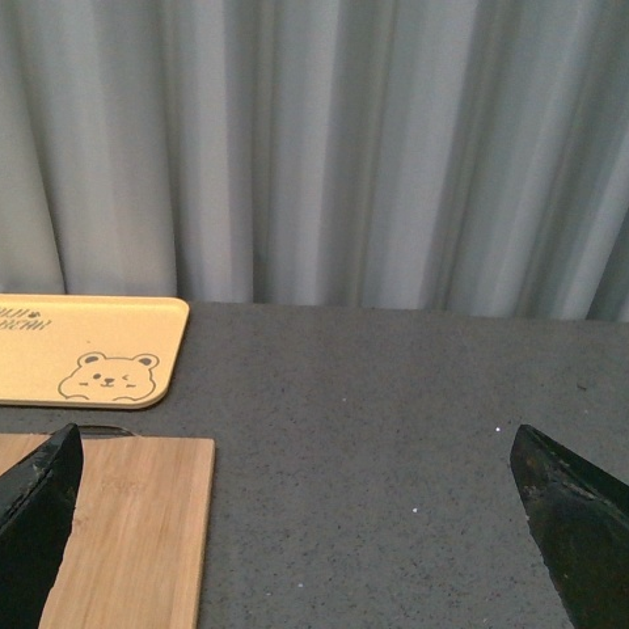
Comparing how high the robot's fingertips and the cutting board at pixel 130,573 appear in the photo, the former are higher.
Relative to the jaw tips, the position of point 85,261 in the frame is higher.
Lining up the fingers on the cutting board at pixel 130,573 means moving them 8.7cm left and 26.3cm down.
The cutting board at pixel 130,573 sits 36.0cm from the camera.
